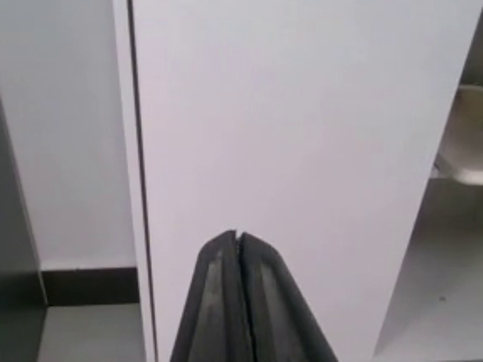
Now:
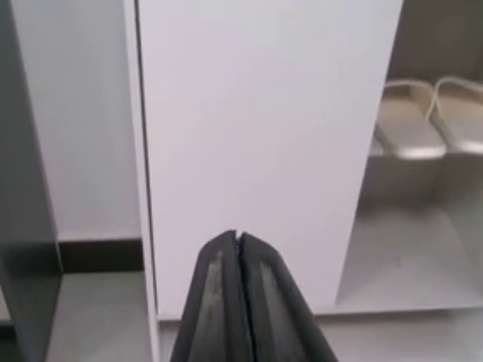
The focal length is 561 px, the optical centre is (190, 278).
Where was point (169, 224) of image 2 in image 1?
[173, 269]
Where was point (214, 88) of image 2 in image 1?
[235, 99]
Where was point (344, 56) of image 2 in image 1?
[407, 56]
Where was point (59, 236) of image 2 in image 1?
[42, 264]
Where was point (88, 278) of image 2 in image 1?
[77, 312]
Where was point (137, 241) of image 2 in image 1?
[132, 269]
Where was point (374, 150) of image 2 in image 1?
[427, 172]
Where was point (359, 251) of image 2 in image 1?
[396, 286]
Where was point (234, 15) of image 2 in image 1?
[265, 1]
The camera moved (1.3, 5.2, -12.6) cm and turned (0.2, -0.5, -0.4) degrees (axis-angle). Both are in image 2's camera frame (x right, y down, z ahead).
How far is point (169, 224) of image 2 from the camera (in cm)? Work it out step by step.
Match in image 1: (173, 269)
Lens distortion: small
Corrected for the turn = (173, 269) rotated by (-0.2, 0.5, 0.4) degrees = (178, 271)
Disparity in y = 271 - 224 = 47 px
Pixels from centre = 271 - 278 = -7 px
Depth = (focal length * move down - pixels from centre * move ahead) / disparity = (561 * 5.2 - (-7) * (-12.6)) / 47 = (2917.2 - 88.2) / 47 = 2829 / 47 = 60.2 cm
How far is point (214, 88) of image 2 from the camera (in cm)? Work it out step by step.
Match in image 1: (235, 99)
Lens distortion: small
Corrected for the turn = (235, 99) rotated by (-0.2, 0.5, 0.4) degrees = (241, 101)
Disparity in x = 241 - 214 = 27 px
Pixels from centre = 241 - 190 = 51 px
Depth = (focal length * move right - pixels from centre * move ahead) / disparity = (561 * 1.3 - 51 * (-12.6)) / 27 = (729.3 - (-642.6)) / 27 = 1371.9 / 27 = 50.8 cm
